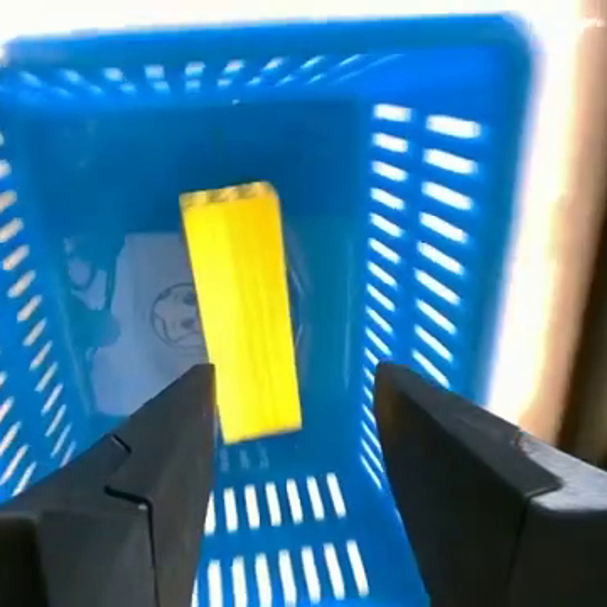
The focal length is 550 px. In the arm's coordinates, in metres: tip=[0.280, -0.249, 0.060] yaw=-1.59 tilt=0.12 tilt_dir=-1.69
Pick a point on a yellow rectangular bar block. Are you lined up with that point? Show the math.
Yellow rectangular bar block: at (241, 312)
Spot straight below the gripper: (278, 313)
Gap right in the image: about -0.010 m
Gap up in the image: about 0.001 m
Image right, in the arm's axes = (cos(yaw), sin(yaw)) = (cos(-1.59), sin(-1.59)) = (-0.019, -1.000)
Image up, in the arm's axes = (-sin(yaw), cos(yaw)) = (1.000, -0.019)
Move = gap right * image right + gap up * image up = -0.010 * (-0.019, -1.000) + 0.001 * (1.000, -0.019) = (0.001, 0.010) m
New position = tip + move = (0.280, -0.249) + (0.001, 0.010) = (0.281, -0.239) m
Length of the move = sqrt(0.001^2 + 0.010^2) = 0.010 m
Lined up (within 0.02 m)? 0.010 < 0.02, so yes
